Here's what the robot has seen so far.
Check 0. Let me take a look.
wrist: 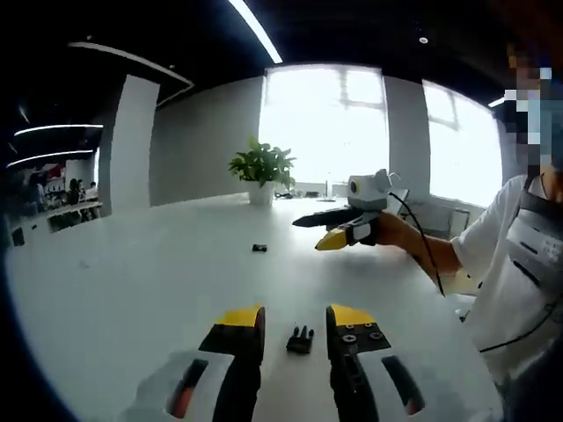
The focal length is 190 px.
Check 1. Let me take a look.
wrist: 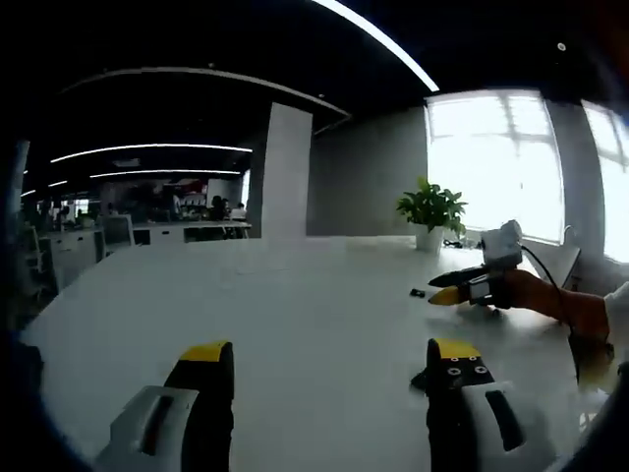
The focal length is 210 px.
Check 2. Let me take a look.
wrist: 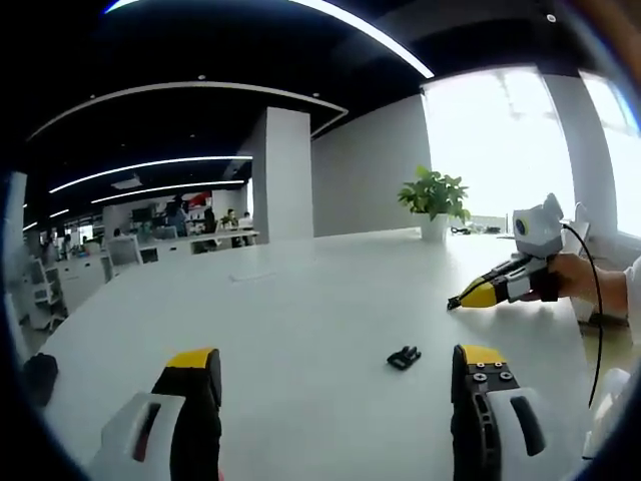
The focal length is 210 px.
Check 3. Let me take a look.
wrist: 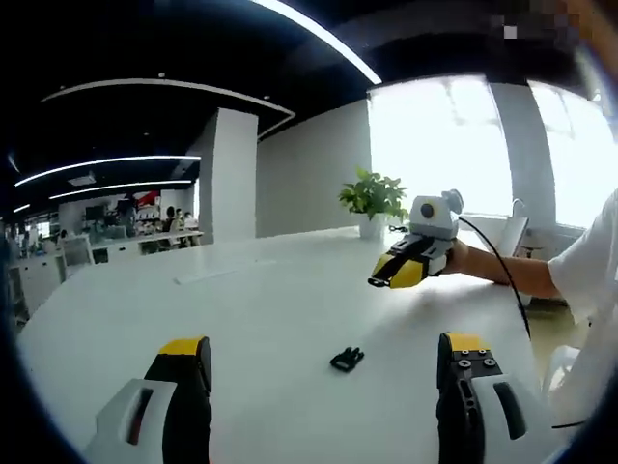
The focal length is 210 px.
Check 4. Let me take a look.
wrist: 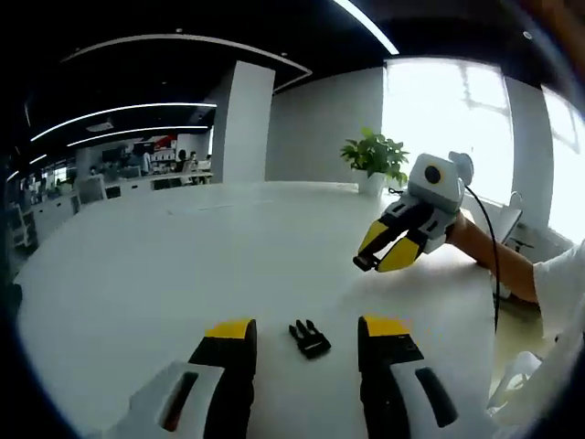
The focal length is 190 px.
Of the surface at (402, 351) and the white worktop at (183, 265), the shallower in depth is the surface at (402, 351).
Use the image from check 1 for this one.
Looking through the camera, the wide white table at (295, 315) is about 0.26 metres away.
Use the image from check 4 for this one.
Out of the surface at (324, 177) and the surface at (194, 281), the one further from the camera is the surface at (324, 177).
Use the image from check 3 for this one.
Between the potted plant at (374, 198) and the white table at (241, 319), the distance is 0.87 metres.
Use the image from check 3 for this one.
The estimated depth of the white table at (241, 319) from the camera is 0.23 metres.
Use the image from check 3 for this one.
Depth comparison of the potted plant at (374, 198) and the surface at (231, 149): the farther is the surface at (231, 149).
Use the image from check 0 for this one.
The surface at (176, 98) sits 2.47 metres from the camera.
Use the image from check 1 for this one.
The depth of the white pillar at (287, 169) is 2.95 metres.
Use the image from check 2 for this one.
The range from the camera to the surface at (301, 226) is 3.22 metres.
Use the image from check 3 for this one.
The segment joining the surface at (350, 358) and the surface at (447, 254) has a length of 0.21 metres.
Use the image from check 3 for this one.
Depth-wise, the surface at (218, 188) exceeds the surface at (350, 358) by 2.47 metres.
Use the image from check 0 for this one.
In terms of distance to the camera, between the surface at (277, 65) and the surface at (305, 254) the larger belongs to the surface at (277, 65).
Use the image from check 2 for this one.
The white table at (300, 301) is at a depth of 0.31 metres.
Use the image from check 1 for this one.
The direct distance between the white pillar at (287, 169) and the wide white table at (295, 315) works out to 3.01 metres.
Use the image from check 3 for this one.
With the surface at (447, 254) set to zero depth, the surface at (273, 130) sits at 3.19 metres.
